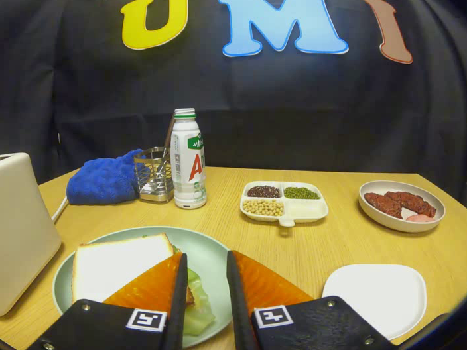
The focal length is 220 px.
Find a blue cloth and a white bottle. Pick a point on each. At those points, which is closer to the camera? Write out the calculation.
Blue cloth: pixel (101, 185), depth: about 41.6 cm
White bottle: pixel (187, 139), depth: about 36.9 cm
Compare the depths: 36.9 < 41.6
Closer: white bottle
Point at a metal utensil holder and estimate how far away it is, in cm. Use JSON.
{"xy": [154, 182], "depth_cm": 43.4}
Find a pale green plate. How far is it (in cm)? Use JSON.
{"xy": [204, 252], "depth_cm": 24.2}
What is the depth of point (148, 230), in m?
0.268
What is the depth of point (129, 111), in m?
0.713
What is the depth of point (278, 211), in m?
0.347
